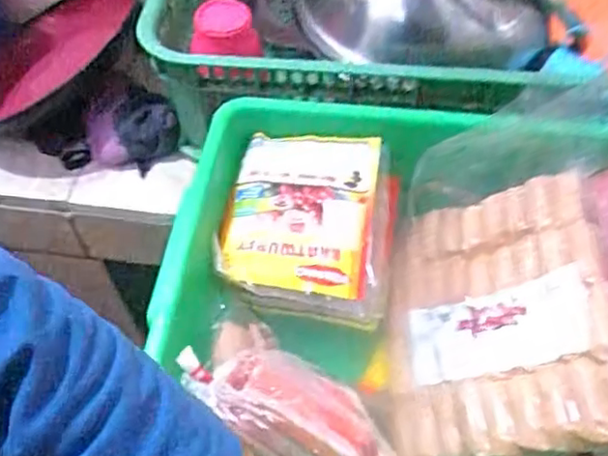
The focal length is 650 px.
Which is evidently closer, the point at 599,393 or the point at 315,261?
the point at 599,393

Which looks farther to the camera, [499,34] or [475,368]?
[499,34]

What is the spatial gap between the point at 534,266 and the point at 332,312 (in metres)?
0.143

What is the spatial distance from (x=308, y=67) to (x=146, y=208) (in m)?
0.211

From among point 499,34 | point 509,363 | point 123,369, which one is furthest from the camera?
point 499,34

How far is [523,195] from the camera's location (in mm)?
477

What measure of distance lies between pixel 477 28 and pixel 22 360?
0.493 metres

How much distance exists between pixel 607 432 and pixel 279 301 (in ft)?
0.724

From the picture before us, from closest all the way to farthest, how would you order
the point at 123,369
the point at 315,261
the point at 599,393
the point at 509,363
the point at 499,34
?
1. the point at 123,369
2. the point at 599,393
3. the point at 509,363
4. the point at 315,261
5. the point at 499,34

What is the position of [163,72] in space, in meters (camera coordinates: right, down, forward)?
(-0.130, -0.144, 0.606)

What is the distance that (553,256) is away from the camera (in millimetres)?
435

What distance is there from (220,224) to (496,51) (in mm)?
304

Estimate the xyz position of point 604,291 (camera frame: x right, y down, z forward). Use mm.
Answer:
(182, 38, 397)

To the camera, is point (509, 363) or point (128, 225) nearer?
point (509, 363)

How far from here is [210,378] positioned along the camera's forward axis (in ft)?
1.285

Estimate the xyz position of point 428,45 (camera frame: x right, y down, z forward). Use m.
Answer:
(0.115, -0.168, 0.602)

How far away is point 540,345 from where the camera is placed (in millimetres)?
411

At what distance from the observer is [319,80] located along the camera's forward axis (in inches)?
21.79

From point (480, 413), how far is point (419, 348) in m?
0.063

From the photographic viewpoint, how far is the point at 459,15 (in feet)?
1.923

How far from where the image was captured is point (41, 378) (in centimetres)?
24.9

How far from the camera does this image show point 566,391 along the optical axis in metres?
0.386

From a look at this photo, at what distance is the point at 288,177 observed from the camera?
0.513 meters
